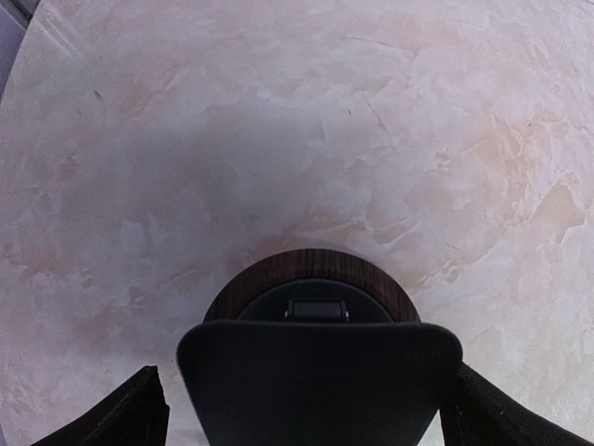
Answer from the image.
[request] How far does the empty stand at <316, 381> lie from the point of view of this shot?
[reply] ~2.7 inches
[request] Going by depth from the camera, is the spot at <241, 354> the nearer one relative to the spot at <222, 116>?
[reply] yes
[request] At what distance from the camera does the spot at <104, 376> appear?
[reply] ~4.8 inches
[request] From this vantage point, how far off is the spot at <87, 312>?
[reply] ~5.0 inches
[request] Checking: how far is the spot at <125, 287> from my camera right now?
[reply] ~5.1 inches
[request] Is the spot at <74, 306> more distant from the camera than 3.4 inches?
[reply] yes
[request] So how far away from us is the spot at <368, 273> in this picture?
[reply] ~5.0 inches
